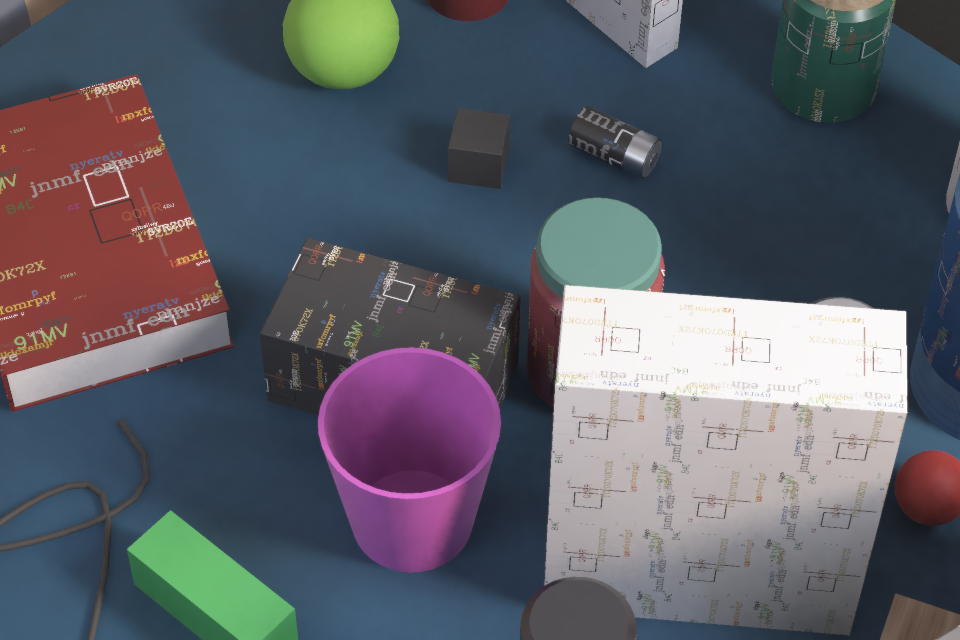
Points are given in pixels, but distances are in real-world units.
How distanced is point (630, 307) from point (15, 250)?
1.327 ft

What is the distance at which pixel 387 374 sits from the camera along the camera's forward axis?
126.1 cm

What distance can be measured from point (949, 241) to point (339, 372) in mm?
326

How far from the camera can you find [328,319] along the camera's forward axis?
1.301 meters

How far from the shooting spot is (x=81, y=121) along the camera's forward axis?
1422mm

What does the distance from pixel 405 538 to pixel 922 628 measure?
0.866ft

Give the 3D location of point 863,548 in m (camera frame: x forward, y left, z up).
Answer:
(1.192, -0.187, -0.112)

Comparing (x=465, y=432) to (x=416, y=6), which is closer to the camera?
(x=465, y=432)

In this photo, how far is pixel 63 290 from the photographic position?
134.8cm

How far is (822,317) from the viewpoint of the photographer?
3.704 feet

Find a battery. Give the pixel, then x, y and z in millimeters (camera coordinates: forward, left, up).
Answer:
[615, 142], at (1431, -79, 104)

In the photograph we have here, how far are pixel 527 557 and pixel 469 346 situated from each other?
0.115 metres

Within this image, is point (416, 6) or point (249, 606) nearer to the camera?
point (249, 606)

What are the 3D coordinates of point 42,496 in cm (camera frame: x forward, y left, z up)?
(130.4, 23.4, -9.4)

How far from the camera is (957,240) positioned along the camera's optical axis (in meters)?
1.237

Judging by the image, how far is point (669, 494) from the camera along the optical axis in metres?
1.170

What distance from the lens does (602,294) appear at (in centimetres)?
113.6

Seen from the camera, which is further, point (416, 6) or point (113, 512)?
point (416, 6)

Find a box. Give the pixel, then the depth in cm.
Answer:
(723, 453), 113.8 cm
